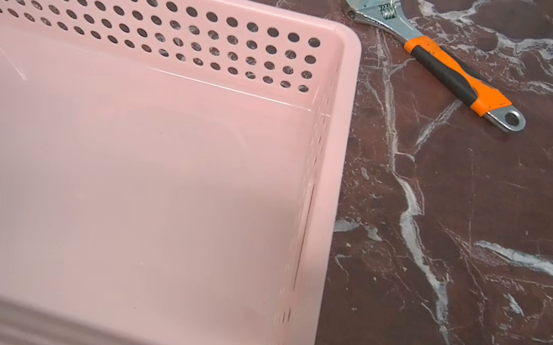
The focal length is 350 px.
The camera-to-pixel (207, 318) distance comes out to 229 mm.
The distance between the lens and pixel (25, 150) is 263 mm.
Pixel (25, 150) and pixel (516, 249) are 381 mm apart.
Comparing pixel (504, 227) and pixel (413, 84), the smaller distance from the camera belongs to pixel (504, 227).
